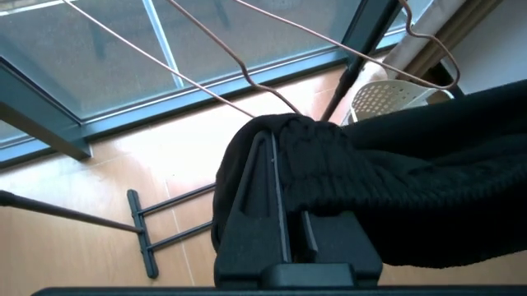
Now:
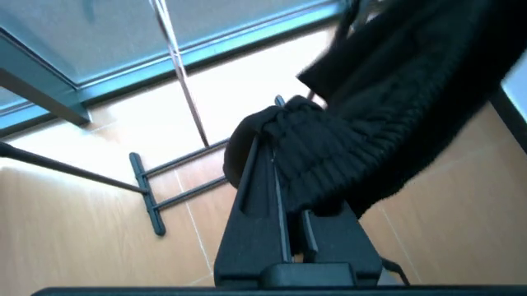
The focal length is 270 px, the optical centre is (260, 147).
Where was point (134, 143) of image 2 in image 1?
[133, 180]
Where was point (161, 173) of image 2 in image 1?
[158, 212]
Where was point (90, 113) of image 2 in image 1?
[91, 148]
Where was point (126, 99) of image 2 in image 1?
[128, 136]
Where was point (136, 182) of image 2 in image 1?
[132, 220]
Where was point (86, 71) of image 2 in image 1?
[92, 107]
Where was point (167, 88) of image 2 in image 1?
[169, 126]
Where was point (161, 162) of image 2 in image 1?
[159, 200]
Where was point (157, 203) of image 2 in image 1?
[152, 243]
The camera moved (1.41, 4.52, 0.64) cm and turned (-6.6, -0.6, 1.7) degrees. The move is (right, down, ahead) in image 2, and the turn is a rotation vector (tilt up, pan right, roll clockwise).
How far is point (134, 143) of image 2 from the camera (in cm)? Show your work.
Same point in image 1: (133, 180)
Lens distortion: small
Without the rotation = (133, 180) rotated by (6.6, 0.6, -1.7) degrees = (138, 152)
Parallax in y = 152 - 143 = 9 px, too small to triangulate
Depth by eye ≈ 127.3 cm
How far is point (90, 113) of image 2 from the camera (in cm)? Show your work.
Same point in image 1: (91, 148)
Lens distortion: small
Without the rotation = (91, 148) rotated by (6.6, 0.6, -1.7) degrees = (94, 122)
Parallax in y = 122 - 113 = 9 px, too small to triangulate
Depth by eye ≈ 130.1 cm
